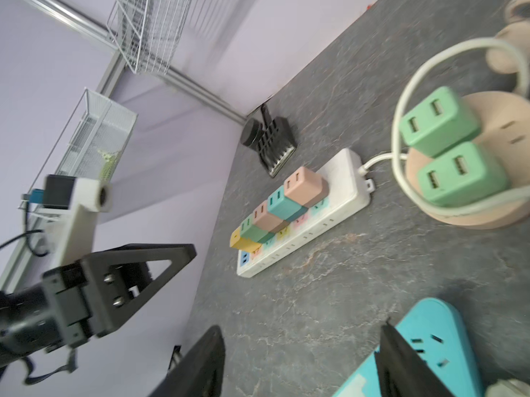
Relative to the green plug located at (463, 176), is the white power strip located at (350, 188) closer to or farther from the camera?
farther

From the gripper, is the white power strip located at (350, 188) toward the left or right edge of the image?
right

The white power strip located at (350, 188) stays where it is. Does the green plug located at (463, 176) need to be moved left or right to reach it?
left

